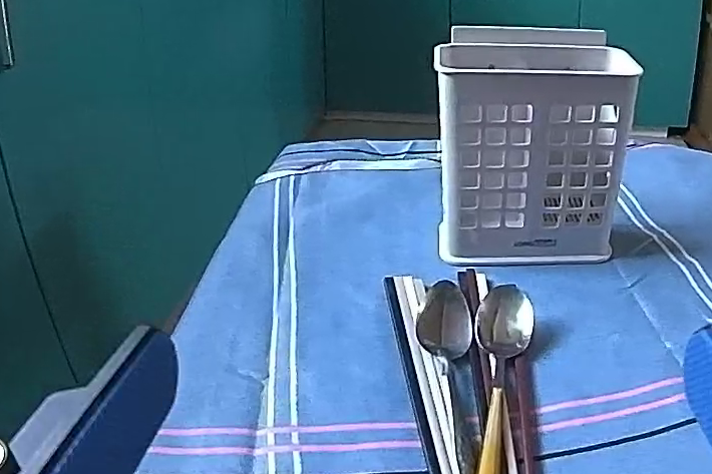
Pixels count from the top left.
Prompt: What's the actual width across the white perforated utensil holder? Use a full sentence.
Response: The width of the white perforated utensil holder is 0.137 m.

Prompt: Which of the blue striped cloth and the white perforated utensil holder is the camera farther from? Use a full sentence.
Response: Ranking the blue striped cloth and the white perforated utensil holder by depth, the farther comes out as the white perforated utensil holder.

